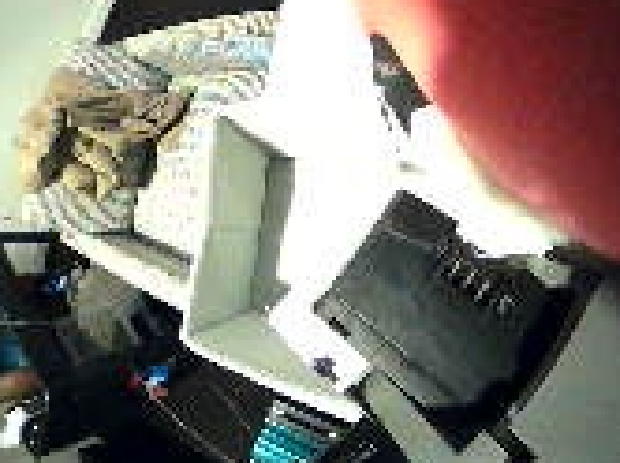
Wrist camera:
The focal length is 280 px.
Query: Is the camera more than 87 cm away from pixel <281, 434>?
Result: No
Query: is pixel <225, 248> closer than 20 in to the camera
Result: Yes
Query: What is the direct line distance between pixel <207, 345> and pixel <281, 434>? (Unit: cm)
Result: 31.8 cm
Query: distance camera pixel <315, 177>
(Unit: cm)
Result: 36.6 cm
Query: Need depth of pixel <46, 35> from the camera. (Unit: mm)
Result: 1187 mm
